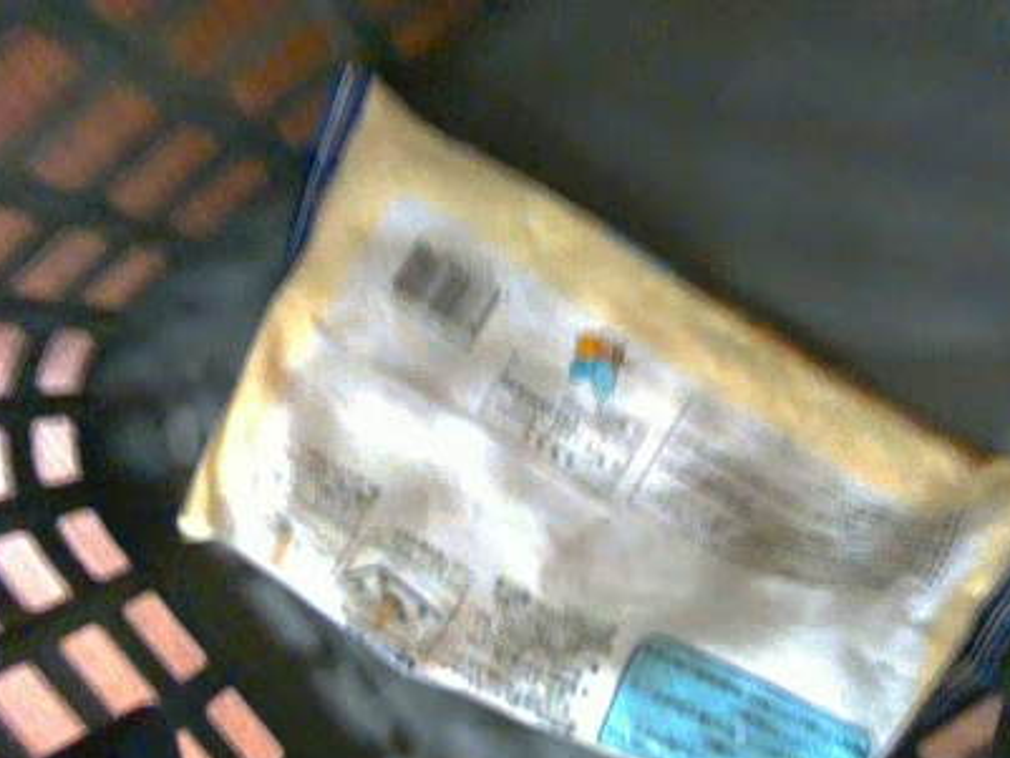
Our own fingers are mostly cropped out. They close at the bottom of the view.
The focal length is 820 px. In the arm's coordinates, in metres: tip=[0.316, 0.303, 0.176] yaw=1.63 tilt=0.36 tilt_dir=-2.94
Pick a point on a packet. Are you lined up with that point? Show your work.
Packet: at (643, 537)
Going straight down, the gripper lands at: (612, 542)
Gap right in the picture ≈ 0.008 m
Gap up in the picture ≈ 0.001 m
Picture right, in the arm's axes = (cos(yaw), sin(yaw)) = (cos(1.63), sin(1.63)) = (-0.059, 0.998)
Picture up, in the arm's axes = (-sin(yaw), cos(yaw)) = (-0.998, -0.059)
Move = gap right × picture right + gap up × picture up = 0.008 × (-0.059, 0.998) + 0.001 × (-0.998, -0.059) = (-0.001, 0.008) m
Goal = tip + move = (0.316, 0.303) + (-0.001, 0.008) = (0.315, 0.311) m
Length of the move = √((-0.001)² + 0.008²) = 0.008 m
Lined up (within 0.02 m)? 0.008 < 0.02, so yes
